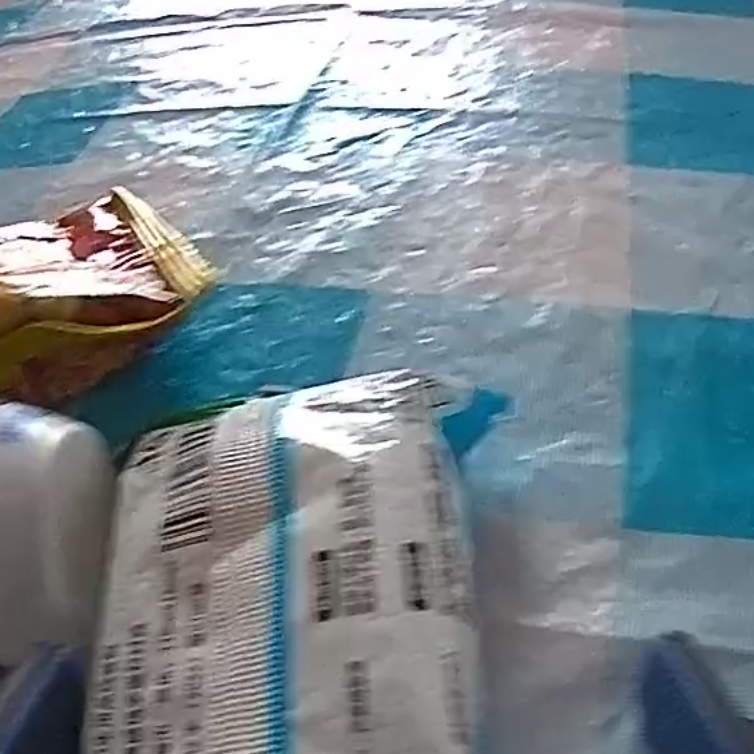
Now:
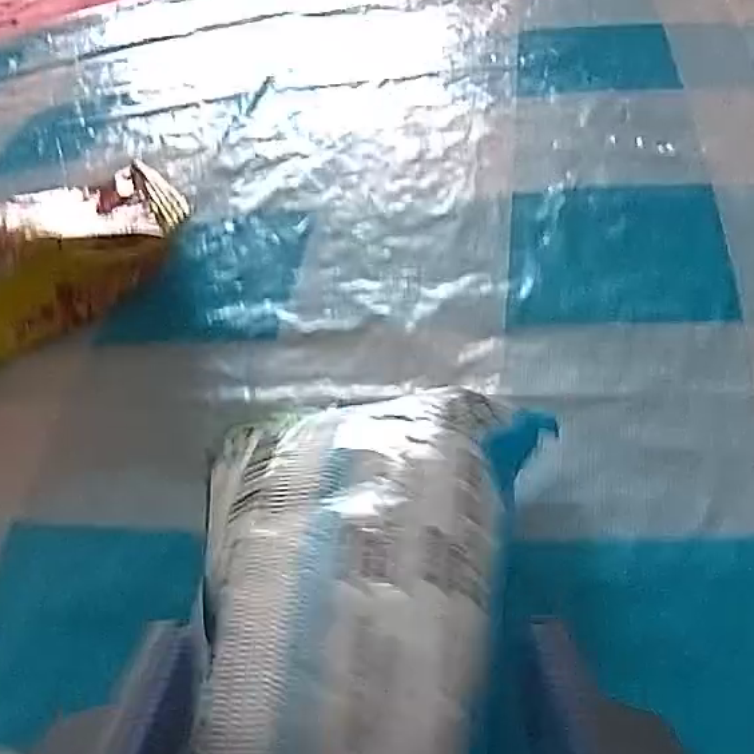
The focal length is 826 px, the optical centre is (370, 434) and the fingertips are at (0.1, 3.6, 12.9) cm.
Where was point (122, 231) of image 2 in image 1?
[111, 293]
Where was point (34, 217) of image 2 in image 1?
out of view
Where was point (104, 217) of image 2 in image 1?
[85, 267]
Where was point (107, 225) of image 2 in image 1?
[91, 281]
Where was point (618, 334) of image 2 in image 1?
out of view
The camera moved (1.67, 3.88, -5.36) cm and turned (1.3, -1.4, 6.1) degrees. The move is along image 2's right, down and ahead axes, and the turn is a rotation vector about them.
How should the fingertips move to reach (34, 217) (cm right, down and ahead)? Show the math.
In image 1: out of view, so can't triangulate
Depth ≈ 21.6 cm
Right of the camera ≈ -9.6 cm
Down from the camera ≈ -6.2 cm
Offset = (right, down, depth) − fingertips = (-9.6, -6.2, 21.6) − (0.1, 3.6, 12.9) = (-9.7, -9.8, 8.7) cm
Between the fingers? no
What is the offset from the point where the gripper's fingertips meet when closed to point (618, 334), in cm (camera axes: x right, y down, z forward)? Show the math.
In image 1: out of view, so can't triangulate
Depth ≈ 18.0 cm
Right of the camera ≈ 5.6 cm
Down from the camera ≈ -2.3 cm
Offset = (right, down, depth) − fingertips = (5.6, -2.3, 18.0) − (0.1, 3.6, 12.9) = (5.5, -5.9, 5.1) cm
Between the fingers? no
